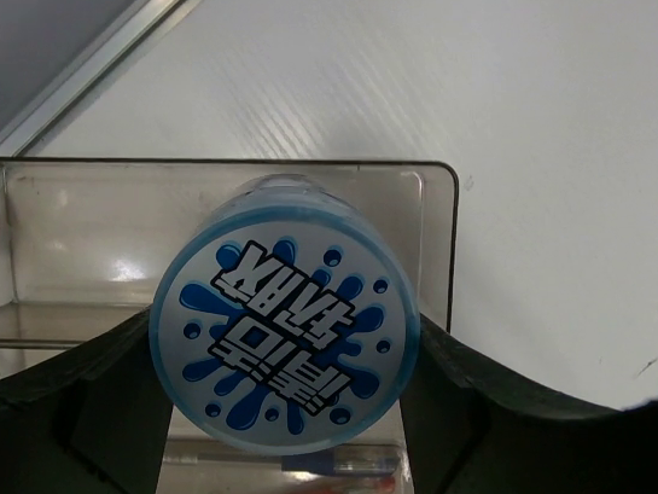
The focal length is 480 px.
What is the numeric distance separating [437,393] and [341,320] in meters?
0.03

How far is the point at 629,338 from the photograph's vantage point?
0.26m

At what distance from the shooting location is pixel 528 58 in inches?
9.47

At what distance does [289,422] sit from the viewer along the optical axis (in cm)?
11.5

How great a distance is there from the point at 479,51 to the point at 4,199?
0.26 m

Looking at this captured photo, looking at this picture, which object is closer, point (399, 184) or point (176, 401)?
point (176, 401)

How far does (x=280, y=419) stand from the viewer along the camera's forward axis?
4.53 inches

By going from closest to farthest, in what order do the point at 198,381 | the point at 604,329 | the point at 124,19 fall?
the point at 198,381, the point at 124,19, the point at 604,329

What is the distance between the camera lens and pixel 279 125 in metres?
0.24

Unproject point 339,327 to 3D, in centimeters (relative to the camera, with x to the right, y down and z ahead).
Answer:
(0.2, 1.9, 10.9)

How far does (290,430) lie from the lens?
0.381 ft

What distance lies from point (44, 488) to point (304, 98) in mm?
209

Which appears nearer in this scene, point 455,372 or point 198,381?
point 455,372

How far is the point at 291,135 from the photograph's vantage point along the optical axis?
244 millimetres

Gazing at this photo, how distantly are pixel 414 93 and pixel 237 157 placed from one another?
0.10 metres

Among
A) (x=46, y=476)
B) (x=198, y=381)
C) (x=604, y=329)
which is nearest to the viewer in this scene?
(x=46, y=476)

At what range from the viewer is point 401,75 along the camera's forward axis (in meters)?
0.24

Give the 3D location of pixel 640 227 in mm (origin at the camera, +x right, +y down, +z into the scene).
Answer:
(163, -10, 254)

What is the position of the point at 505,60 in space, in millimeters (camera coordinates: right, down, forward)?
(87, -92, 241)

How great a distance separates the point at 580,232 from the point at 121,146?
9.63 inches

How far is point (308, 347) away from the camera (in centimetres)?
11.0

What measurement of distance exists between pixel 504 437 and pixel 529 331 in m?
0.22

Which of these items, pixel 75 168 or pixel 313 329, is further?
pixel 75 168
